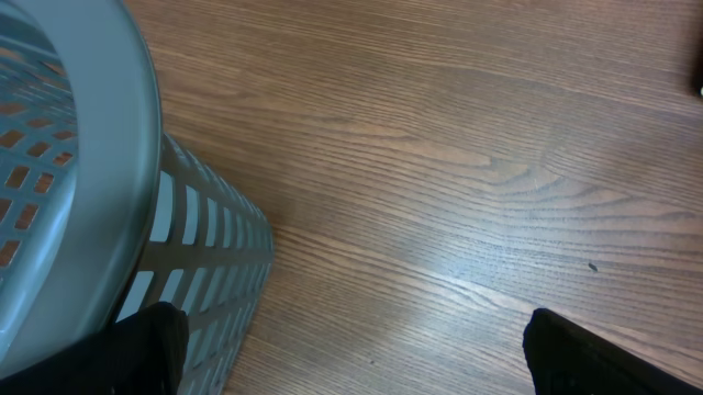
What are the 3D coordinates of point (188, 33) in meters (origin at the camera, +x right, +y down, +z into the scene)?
(-0.192, -0.193, 0.412)

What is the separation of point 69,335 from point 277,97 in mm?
343

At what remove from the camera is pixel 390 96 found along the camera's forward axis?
0.374 meters

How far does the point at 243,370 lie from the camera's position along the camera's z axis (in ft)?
1.116

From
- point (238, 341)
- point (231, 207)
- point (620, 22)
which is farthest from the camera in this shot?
point (620, 22)

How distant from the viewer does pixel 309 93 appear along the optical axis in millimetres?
383

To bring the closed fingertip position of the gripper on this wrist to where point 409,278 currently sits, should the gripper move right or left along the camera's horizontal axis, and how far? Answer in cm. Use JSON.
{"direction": "right", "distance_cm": 5.4}

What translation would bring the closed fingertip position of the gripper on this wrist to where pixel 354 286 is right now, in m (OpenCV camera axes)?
(0.002, 0.051, 0.248)

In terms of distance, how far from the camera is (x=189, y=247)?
0.144 metres

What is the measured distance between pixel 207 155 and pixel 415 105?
227mm

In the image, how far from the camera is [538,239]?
0.335 meters

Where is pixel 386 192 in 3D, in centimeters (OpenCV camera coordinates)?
(3.3, -0.6, 35.6)

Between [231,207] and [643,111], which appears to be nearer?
[231,207]

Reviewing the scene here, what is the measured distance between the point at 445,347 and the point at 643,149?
0.268m

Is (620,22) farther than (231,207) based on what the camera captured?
Yes

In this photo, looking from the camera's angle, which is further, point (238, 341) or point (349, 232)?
point (349, 232)

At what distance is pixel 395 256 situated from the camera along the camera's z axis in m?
0.344

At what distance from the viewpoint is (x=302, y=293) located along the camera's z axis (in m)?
0.347

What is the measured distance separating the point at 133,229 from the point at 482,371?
328mm

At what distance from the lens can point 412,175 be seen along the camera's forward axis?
357 millimetres

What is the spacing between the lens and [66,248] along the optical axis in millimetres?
77

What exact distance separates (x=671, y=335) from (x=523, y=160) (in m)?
0.197

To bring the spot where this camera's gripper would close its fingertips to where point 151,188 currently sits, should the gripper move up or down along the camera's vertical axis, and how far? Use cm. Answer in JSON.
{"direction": "up", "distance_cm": 3.6}

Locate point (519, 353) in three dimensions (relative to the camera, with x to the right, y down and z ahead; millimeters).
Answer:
(150, 140, 319)

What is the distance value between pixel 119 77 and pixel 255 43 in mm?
354

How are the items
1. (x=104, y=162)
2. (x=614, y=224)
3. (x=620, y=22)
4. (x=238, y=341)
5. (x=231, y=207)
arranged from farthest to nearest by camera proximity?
1. (x=620, y=22)
2. (x=614, y=224)
3. (x=238, y=341)
4. (x=231, y=207)
5. (x=104, y=162)

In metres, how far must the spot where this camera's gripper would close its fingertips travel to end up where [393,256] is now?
0.254
